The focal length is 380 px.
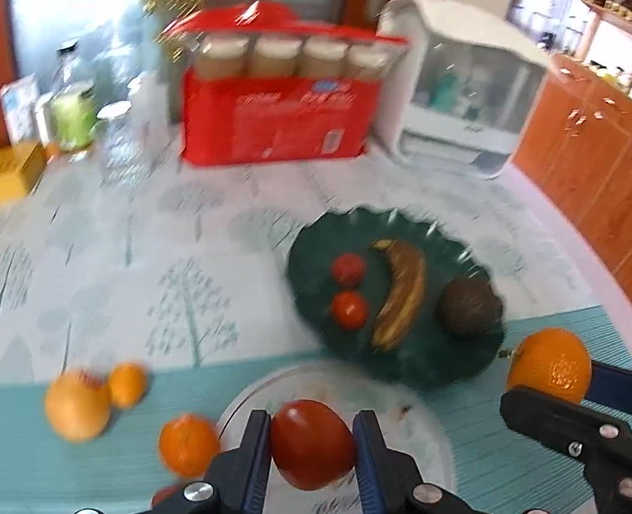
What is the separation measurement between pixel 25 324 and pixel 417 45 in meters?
0.61

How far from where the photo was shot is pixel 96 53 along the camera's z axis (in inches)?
20.12

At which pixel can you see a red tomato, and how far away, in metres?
[312,443], 0.099 metres

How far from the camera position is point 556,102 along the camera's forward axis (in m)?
1.71

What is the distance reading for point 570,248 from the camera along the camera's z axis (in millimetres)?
570

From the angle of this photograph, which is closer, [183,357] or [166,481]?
[166,481]

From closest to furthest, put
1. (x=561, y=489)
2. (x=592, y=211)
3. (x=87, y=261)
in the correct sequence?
(x=561, y=489), (x=87, y=261), (x=592, y=211)

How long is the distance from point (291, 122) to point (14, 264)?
40.8cm

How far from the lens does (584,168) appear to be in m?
1.64

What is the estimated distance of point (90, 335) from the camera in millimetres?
301

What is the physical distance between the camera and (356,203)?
517 mm

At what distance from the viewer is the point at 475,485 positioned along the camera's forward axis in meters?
0.26

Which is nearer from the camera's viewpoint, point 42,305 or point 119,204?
point 42,305

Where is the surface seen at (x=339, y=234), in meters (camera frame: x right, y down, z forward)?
(0.027, -0.026, 0.434)

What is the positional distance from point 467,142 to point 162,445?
0.61 metres

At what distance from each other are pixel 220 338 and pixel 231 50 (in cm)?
34.1

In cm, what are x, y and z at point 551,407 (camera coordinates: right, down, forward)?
(8.4, 4.8, 10.5)

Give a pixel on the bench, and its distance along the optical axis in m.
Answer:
[65, 257], 0.365 m

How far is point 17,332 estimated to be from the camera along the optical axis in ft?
0.93
